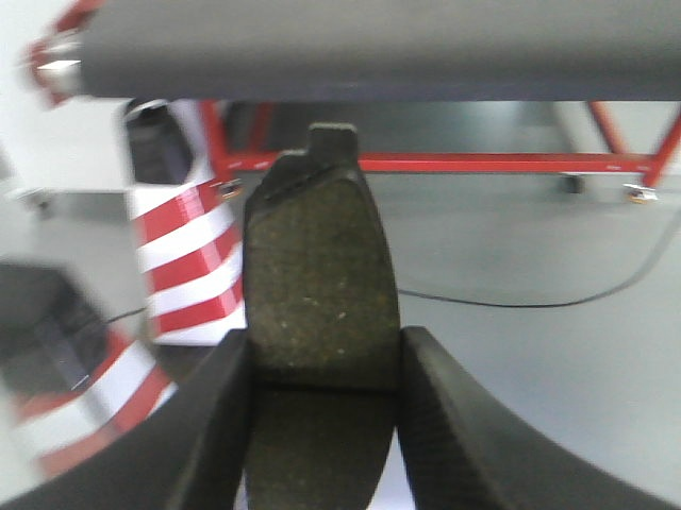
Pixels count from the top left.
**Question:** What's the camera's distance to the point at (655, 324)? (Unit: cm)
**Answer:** 133.9

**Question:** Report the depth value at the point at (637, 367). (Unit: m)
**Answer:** 1.259

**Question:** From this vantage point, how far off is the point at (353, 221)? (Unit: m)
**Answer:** 0.115

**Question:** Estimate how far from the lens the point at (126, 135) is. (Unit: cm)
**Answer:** 92.4

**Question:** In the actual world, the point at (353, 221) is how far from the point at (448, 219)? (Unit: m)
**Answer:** 1.576

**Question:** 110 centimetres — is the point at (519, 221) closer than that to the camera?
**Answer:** Nope.

